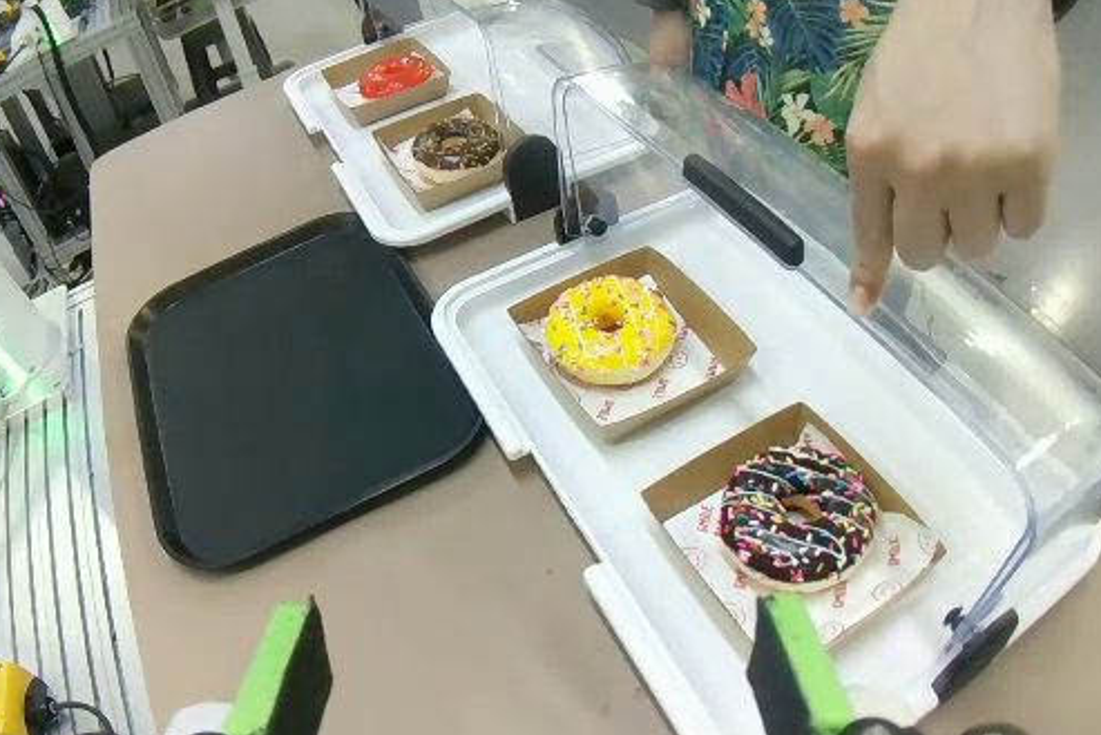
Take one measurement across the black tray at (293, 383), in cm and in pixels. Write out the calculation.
True size ≈ 25.9 cm
Opposite edges: (143, 459), (427, 322)
Size in the image = √((427 - 143)² + (459 - 322)²) = 315 px
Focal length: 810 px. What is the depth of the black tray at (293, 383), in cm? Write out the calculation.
Depth = focal length · true size / size in the image = 810 · 25.9 / 315 = 66.6 cm
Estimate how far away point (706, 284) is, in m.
0.625
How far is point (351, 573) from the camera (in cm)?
50.8
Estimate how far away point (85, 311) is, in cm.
99.7
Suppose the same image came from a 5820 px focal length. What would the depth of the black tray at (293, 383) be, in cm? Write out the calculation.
Depth = focal length · true size / size in the image = 5820 · 25.9 / 315 = 478.5 cm
